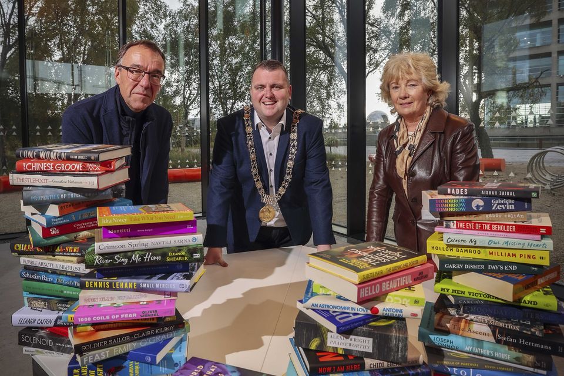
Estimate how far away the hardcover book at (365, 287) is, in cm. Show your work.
Opposite edges: (306, 276), (433, 276)
Real size ≈ 30.9 cm
Apparent size = 433 - 306 = 127 px
Focal length ≈ 420 px
Distance from the camera = focal length · real size / apparent size = 420 · 30.9 / 127 = 102.2 cm
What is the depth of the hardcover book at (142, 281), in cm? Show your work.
Opposite edges: (80, 287), (204, 272)
Real size ≈ 32.0 cm
Apparent size = √((204 - 80)² + (287 - 272)²) = 125 px
Distance from the camera = focal length · real size / apparent size = 420 · 32.0 / 125 = 107.5 cm
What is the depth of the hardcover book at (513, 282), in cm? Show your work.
Opposite edges: (452, 280), (560, 272)
Real size ≈ 27.2 cm
Apparent size = √((560 - 452)² + (280 - 272)²) = 108 px
Distance from the camera = focal length · real size / apparent size = 420 · 27.2 / 108 = 105.8 cm
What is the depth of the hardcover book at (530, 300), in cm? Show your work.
Opposite edges: (434, 282), (557, 300)
Real size ≈ 31.3 cm
Apparent size = √((557 - 434)² + (300 - 282)²) = 124 px
Distance from the camera = focal length · real size / apparent size = 420 · 31.3 / 124 = 106.0 cm
